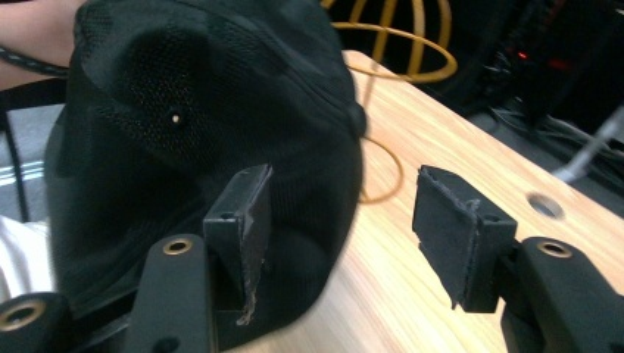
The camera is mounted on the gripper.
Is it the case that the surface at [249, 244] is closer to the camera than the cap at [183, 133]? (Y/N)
Y

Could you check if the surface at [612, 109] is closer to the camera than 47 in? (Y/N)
N

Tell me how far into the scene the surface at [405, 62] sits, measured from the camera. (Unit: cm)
172.4

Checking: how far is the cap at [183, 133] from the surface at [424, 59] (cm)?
182.0

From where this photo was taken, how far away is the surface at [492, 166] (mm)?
521

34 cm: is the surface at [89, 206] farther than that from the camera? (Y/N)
N

